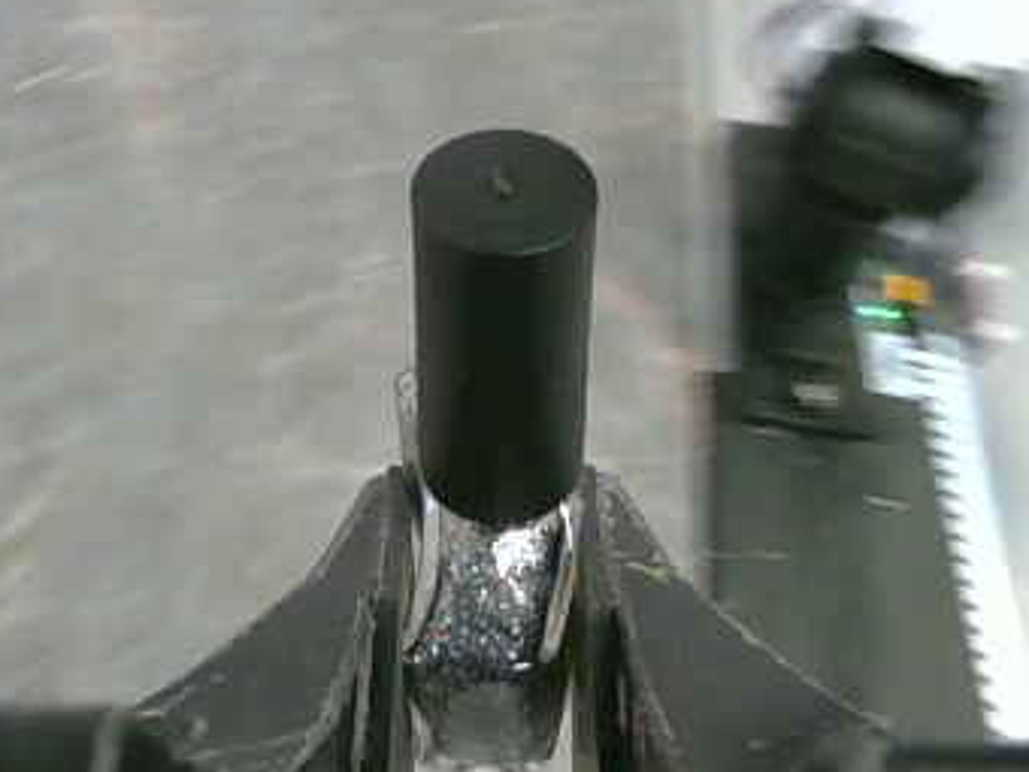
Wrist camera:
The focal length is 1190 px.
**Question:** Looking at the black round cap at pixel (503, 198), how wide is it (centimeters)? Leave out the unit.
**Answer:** 1.5

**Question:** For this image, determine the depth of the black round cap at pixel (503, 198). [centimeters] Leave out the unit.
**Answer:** 9.7

